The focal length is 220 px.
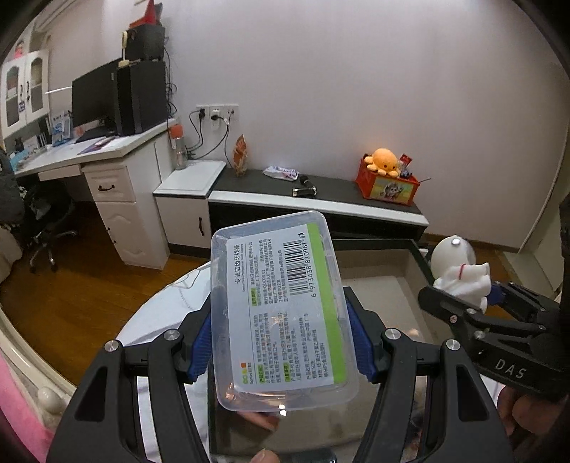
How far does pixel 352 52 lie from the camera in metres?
0.811

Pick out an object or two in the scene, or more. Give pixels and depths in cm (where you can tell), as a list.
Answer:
- dark-walled tray (415,249): 28.4 cm
- clear plastic box (279,310)
- white desk (106,167): 69.4 cm

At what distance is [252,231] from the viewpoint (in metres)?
0.107

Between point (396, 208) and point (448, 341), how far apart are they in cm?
119.2

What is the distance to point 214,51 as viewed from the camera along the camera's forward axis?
0.824 metres

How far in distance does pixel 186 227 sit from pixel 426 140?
1543mm

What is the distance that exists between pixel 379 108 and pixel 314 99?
37.5 centimetres

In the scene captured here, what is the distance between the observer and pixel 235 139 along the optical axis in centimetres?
116.6

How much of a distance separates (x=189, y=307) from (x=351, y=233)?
0.956 metres

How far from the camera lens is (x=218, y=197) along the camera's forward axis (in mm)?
1011

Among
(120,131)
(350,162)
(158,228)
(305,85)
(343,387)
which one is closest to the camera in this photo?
(343,387)

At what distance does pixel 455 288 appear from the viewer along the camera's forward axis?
4.69 inches

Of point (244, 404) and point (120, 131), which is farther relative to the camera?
point (120, 131)

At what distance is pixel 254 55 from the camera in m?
0.852

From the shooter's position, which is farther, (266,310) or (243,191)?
(243,191)

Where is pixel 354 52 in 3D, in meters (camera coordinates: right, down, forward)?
(0.393, -0.961, 0.809)

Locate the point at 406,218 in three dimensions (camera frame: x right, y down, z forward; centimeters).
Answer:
(67.1, -8.4, 102.8)

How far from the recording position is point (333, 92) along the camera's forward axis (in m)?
0.972
